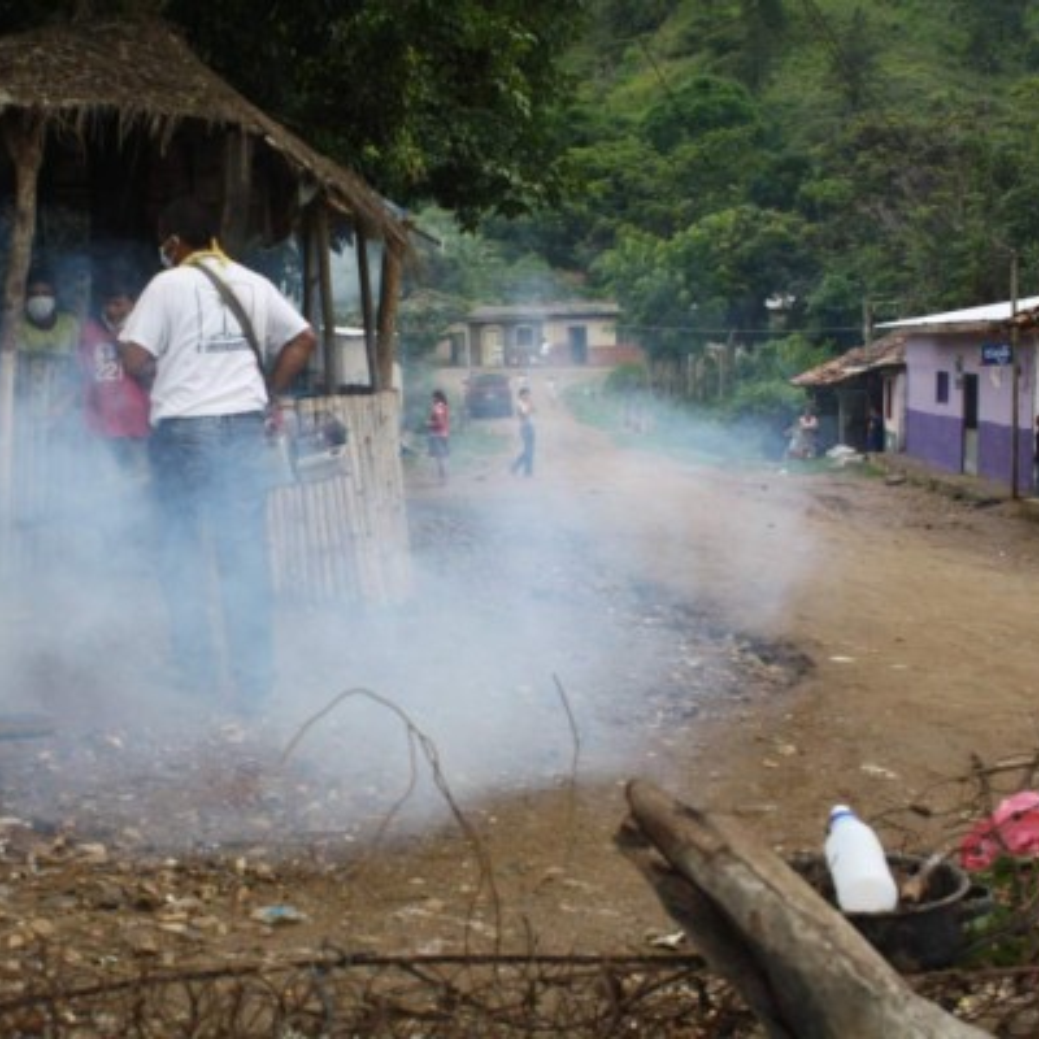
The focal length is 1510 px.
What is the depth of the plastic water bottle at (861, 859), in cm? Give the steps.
Edges: (841, 804), (873, 914)
Actual size ≈ 19.3 cm
Size in the image = √((873 - 841)² + (914 - 804)²) = 115 px
Distance from the camera = focal length · actual size / size in the image = 1510 · 19.3 / 115 = 253.4 cm
